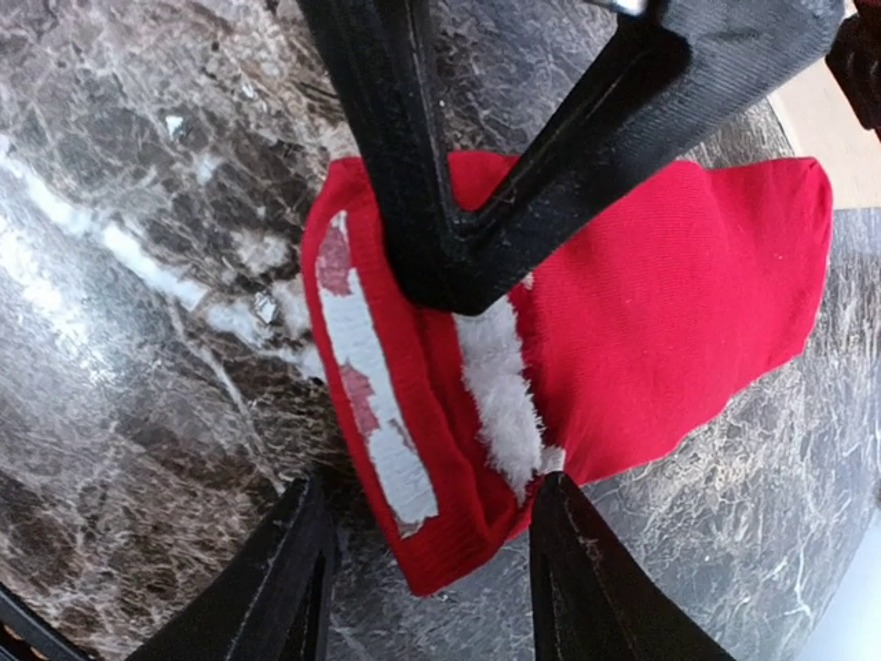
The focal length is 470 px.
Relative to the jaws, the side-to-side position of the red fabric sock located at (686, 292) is 2.9 inches right.
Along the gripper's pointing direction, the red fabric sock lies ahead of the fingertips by 2.3 inches.
